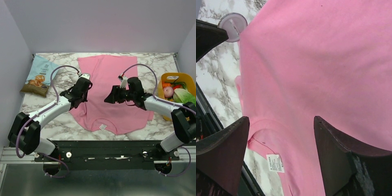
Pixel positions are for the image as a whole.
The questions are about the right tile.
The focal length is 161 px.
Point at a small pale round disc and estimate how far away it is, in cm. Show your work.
Location: (233, 27)
Opposite edges: (220, 20), (241, 32)
Size in the image = √((241 − 220)² + (32 − 20)²) = 24 px
True size ≈ 3.2 cm
Depth = focal length × true size ÷ size in the image = 161 × 3.2 ÷ 24 = 21.5 cm
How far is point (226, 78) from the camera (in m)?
0.407
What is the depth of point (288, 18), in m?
0.237
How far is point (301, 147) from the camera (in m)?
0.248
